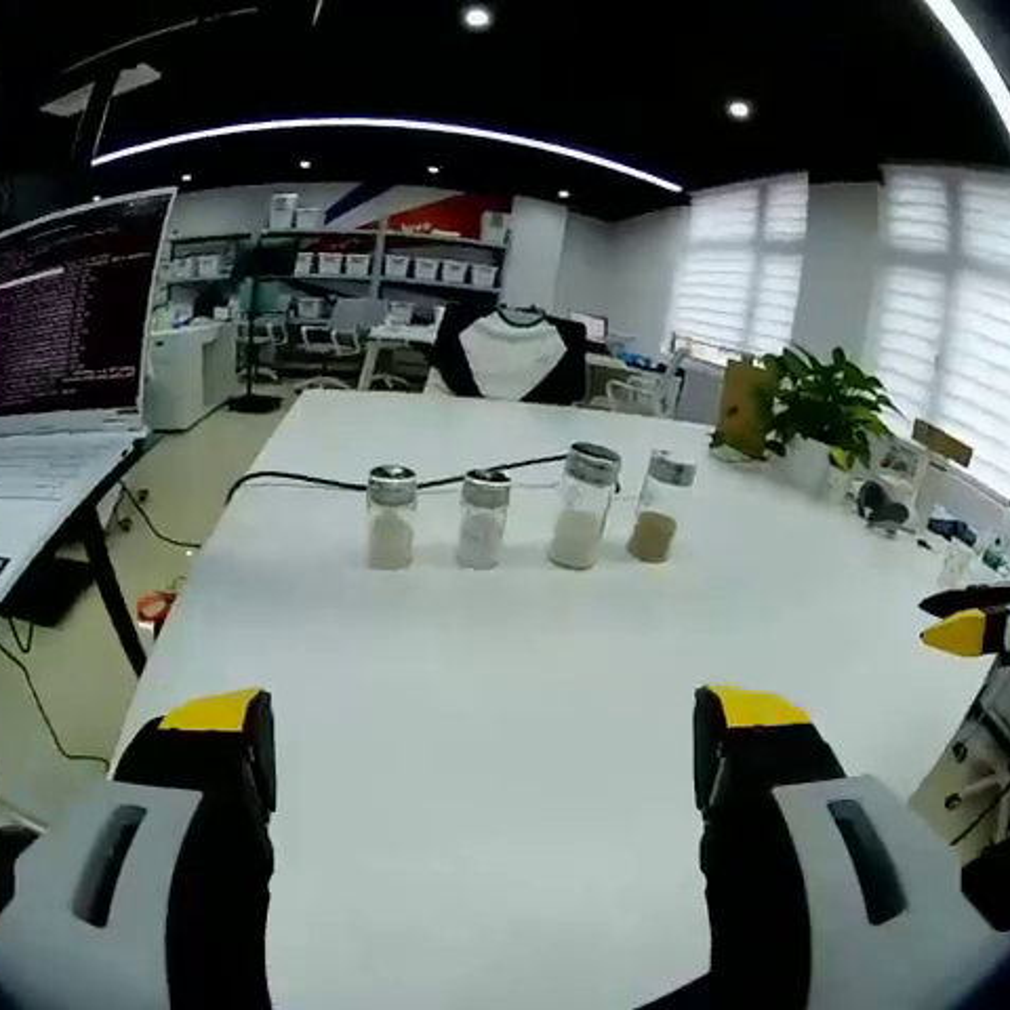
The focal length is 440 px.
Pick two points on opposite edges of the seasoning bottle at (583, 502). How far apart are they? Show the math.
Physical size ≈ 12.7 cm
Endpoints: (567, 567), (597, 447)
Size in pixels = √((597 - 567)² + (567 - 447)²) = 124 px
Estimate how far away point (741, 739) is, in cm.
7.5
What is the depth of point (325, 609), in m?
0.34
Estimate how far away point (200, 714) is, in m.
0.08
